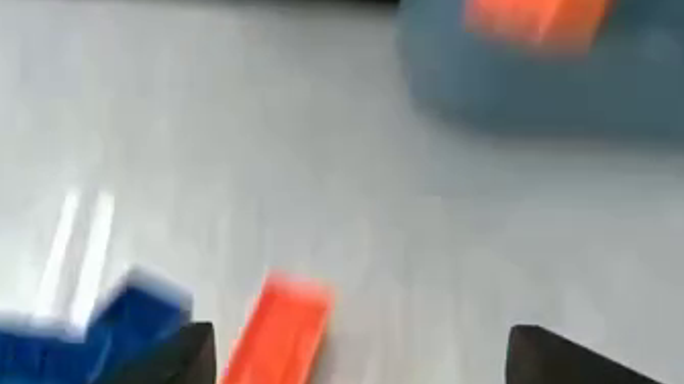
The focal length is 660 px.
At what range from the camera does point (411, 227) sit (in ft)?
1.228

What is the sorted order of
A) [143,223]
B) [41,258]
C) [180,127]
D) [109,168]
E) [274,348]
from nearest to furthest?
1. [274,348]
2. [41,258]
3. [143,223]
4. [109,168]
5. [180,127]

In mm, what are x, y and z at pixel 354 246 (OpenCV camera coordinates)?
(6, 29, 357)

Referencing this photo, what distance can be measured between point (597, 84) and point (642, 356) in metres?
0.186

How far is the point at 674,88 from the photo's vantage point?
0.450 metres

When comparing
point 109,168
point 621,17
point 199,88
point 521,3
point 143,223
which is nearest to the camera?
point 521,3

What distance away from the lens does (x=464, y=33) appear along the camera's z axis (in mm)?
418

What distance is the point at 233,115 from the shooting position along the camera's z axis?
0.434 meters

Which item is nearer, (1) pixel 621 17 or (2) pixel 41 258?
(2) pixel 41 258

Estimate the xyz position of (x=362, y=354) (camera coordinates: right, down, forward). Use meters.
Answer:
(0.009, 0.075, 0.302)

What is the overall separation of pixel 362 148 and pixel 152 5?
23.2 cm

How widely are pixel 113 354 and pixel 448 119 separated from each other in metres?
0.292

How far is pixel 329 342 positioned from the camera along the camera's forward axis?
304 mm

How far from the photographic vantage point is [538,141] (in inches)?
18.20

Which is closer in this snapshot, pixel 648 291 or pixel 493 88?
pixel 648 291

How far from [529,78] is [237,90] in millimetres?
191

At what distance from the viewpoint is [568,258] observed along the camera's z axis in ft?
1.230

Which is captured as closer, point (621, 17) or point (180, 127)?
point (180, 127)

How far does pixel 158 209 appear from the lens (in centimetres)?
35.5

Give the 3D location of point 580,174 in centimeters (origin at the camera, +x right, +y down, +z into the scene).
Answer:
(15.1, -1.0, 44.0)

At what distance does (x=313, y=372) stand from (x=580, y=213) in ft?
0.674

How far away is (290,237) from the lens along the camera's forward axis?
1.160ft

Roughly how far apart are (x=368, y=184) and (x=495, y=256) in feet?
0.276
